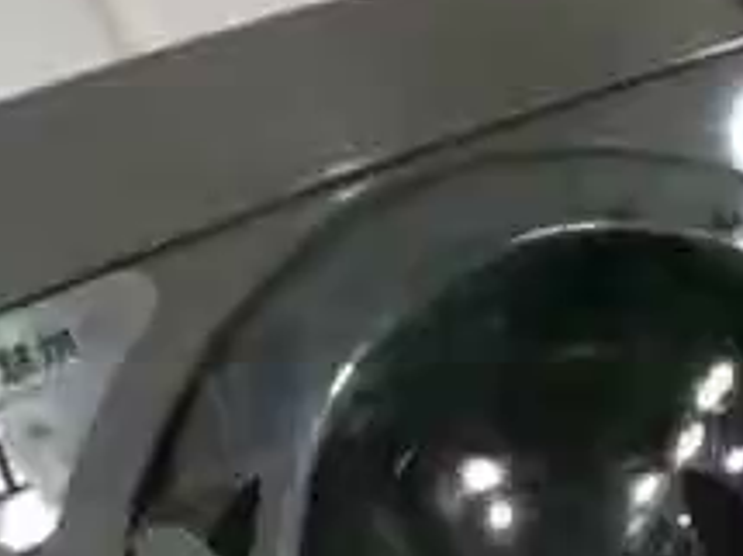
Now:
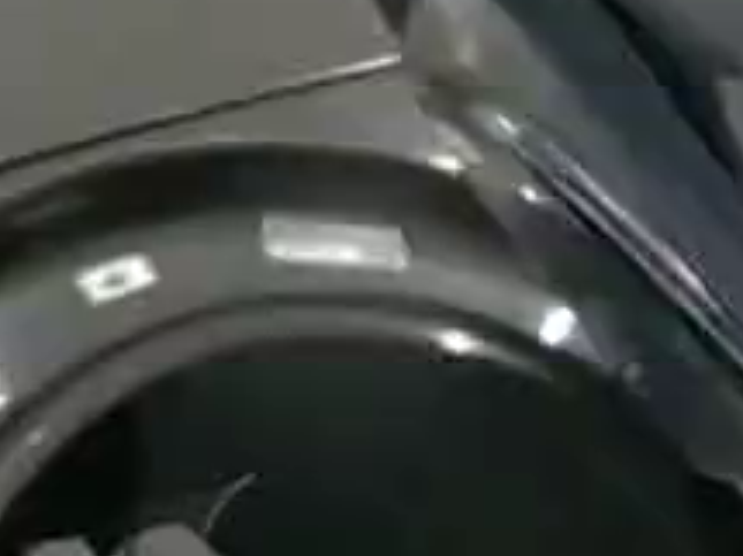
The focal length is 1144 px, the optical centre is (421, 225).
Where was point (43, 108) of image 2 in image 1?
[401, 116]
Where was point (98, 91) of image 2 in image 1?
[442, 98]
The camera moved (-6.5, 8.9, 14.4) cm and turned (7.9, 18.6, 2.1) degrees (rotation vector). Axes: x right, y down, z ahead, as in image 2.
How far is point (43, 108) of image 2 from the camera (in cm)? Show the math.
Match in image 1: (401, 116)
Lens distortion: small
With the camera's turn undone = (401, 116) rotated by (-7.9, -18.6, -2.1) degrees = (13, 282)
Parallax in y = 282 - 108 = 174 px
Pixels from centre = 282 - 225 = 57 px
Depth = (focal length * move down - pixels from centre * move ahead) / parallax = (1144 * 8.9 - 57 * 14.4) / 174 = (10181.6 - 820.8) / 174 = 9360.8 / 174 = 53.8 cm
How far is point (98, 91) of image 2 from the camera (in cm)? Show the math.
Match in image 1: (442, 98)
Lens distortion: small
With the camera's turn undone = (442, 98) rotated by (-7.9, -18.6, -2.1) degrees = (58, 262)
Parallax in y = 262 - 91 = 171 px
Pixels from centre = 262 - 225 = 37 px
Depth = (focal length * move down - pixels from centre * move ahead) / parallax = (1144 * 8.9 - 37 * 14.4) / 171 = (10181.6 - 532.8) / 171 = 9648.8 / 171 = 56.4 cm
